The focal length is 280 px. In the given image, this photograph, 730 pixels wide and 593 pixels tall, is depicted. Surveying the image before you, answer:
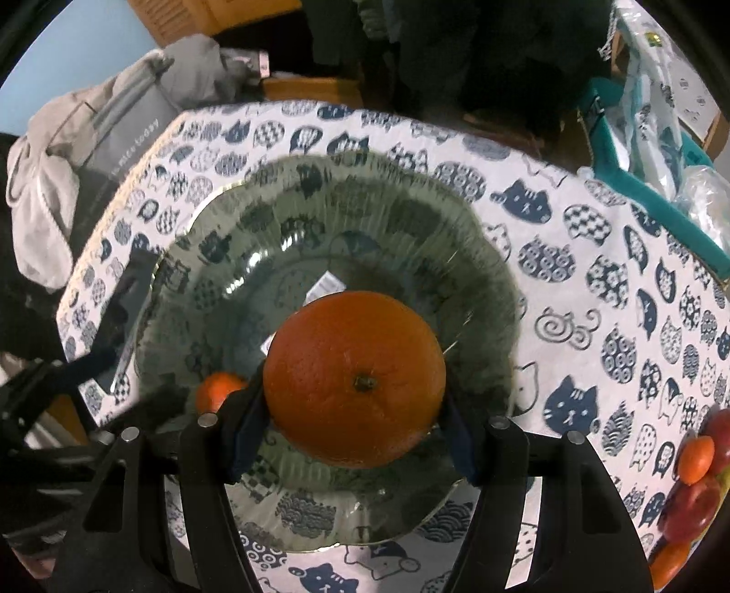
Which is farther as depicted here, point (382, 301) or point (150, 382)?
point (150, 382)

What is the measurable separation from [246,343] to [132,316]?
5.73 inches

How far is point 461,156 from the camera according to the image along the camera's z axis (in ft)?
0.631

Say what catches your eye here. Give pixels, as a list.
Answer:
- glass plate (219, 219)

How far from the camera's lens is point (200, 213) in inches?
7.68

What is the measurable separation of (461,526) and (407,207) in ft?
0.688

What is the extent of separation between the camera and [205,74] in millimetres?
427

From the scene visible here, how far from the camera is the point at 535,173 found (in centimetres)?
17.2

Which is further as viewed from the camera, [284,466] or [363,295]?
[284,466]

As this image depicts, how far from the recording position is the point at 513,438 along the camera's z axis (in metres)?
0.063

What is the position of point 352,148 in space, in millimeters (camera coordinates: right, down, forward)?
(0, -127, 221)

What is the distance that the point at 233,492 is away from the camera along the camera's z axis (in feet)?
0.499

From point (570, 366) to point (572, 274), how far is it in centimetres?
6.0

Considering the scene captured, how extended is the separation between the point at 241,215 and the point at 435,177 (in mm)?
167

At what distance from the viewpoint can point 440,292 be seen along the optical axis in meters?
0.172

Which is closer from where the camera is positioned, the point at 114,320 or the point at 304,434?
the point at 304,434

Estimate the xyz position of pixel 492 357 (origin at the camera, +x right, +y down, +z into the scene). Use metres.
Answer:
(0.066, 0.029, 0.118)

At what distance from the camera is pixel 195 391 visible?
0.191m
